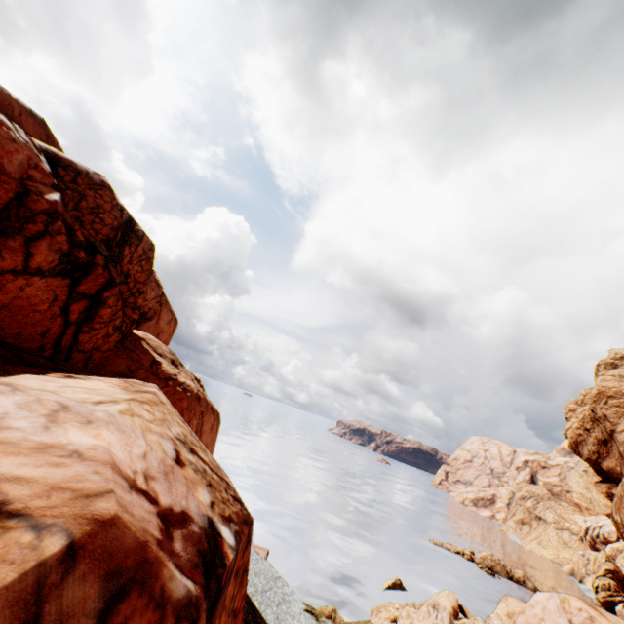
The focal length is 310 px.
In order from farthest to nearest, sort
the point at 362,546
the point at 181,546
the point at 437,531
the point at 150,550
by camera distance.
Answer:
1. the point at 437,531
2. the point at 362,546
3. the point at 181,546
4. the point at 150,550

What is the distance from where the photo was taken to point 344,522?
54.1m

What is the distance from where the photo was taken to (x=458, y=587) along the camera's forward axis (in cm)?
4344

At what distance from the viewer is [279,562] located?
3444 cm

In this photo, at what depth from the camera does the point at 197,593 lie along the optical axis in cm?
406

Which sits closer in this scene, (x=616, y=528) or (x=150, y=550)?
(x=150, y=550)

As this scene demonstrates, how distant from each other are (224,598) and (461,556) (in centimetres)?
7078

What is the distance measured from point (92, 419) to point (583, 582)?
99314 millimetres

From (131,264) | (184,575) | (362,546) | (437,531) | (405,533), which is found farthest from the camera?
(437,531)

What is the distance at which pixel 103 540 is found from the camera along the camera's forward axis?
3457 mm

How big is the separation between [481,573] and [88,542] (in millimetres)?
69902

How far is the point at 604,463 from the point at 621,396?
9.39 m

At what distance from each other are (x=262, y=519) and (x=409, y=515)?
4626 cm

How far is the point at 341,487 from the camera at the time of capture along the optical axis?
77500mm

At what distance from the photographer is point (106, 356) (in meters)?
15.1

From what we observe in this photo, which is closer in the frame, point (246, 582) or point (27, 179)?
point (246, 582)

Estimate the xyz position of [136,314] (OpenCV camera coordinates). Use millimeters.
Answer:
(-9660, 134, 17125)

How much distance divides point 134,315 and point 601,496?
4502 inches

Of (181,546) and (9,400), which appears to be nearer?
(181,546)

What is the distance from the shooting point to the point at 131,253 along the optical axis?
1598 cm

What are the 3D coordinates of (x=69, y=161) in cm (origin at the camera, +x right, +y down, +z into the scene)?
(-1002, -623, 1290)

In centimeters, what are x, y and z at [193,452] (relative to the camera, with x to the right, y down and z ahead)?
(-277, 330, 730)

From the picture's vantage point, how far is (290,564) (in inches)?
1369
